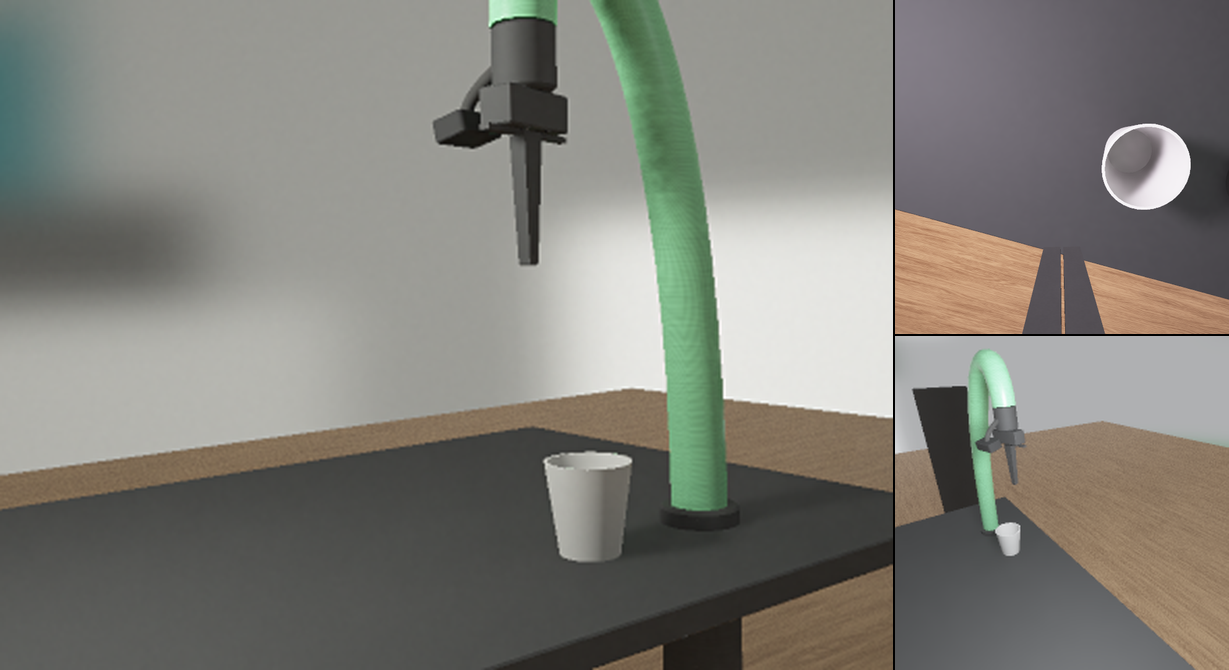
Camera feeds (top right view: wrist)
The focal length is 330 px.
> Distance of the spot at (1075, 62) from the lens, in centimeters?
40.8 cm
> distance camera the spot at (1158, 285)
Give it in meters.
1.208 m
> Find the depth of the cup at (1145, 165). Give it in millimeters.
430 mm
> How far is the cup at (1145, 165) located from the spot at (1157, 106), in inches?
3.1 in
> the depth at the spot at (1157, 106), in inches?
16.4 in
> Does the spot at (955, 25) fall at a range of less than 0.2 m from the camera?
nope
